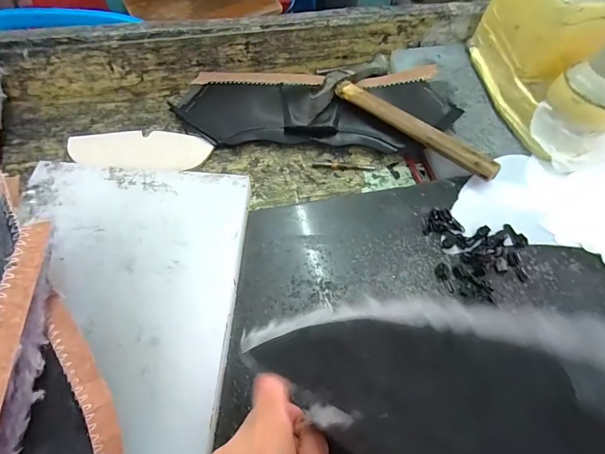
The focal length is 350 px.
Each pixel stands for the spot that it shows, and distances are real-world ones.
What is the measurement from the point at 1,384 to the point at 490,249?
362mm

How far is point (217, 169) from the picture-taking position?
15.82 inches

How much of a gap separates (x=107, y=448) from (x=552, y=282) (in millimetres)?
372

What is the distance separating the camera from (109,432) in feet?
0.68

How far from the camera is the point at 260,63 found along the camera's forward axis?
1.469 ft

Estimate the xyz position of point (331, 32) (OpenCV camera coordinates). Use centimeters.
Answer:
(3.6, -24.2, 43.1)

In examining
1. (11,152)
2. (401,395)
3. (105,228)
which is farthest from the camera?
(11,152)

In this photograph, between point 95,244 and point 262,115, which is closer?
point 95,244

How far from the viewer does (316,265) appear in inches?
12.62

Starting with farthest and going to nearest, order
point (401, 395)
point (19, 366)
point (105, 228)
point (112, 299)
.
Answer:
point (105, 228) > point (112, 299) > point (19, 366) > point (401, 395)

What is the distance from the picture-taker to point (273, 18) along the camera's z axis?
1.365 ft

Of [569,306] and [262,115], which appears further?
[262,115]

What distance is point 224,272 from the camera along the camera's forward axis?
0.29 m

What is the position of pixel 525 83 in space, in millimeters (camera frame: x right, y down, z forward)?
(246, -158, 383)

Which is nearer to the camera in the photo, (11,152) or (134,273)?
(134,273)

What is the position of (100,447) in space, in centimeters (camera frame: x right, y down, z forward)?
(-11.7, 12.8, 20.1)

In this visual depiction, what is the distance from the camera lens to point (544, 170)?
377mm

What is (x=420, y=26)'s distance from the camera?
1.466 ft

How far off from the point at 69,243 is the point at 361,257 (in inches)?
9.97

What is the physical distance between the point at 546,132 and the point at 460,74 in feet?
0.46

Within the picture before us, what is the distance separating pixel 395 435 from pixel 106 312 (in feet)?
0.72

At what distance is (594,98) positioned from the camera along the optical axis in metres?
0.34

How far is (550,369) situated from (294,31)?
0.43m
